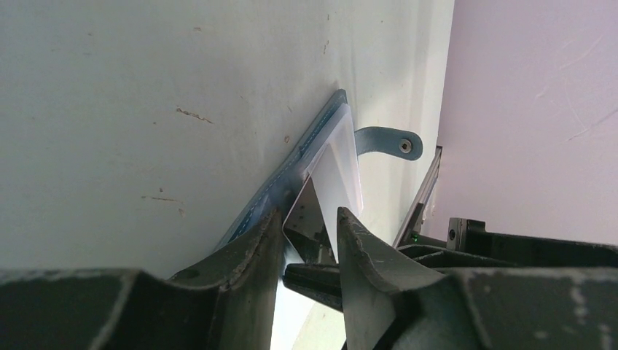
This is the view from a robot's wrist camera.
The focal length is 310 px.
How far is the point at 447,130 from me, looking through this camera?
69.7 cm
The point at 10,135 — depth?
6.4 cm
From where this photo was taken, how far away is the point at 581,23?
50.9 cm
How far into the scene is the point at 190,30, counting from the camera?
9.6 cm
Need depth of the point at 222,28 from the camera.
10.6 cm
